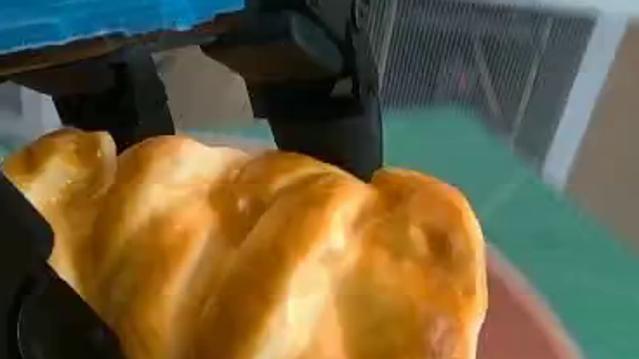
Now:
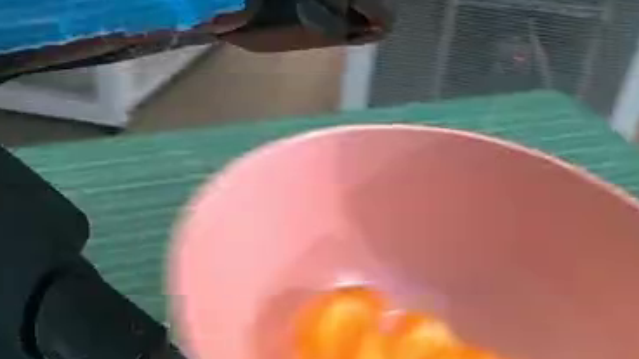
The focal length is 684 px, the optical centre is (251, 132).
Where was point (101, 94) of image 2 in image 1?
[28, 114]
